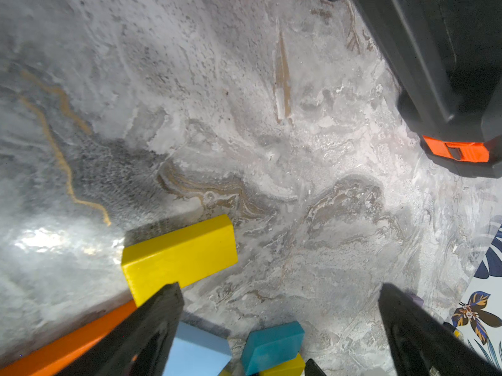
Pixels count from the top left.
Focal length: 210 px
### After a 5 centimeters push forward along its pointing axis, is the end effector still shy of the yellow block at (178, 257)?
no

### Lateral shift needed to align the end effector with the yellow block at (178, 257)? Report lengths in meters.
Roughly 0.058 meters left for the yellow block at (178, 257).

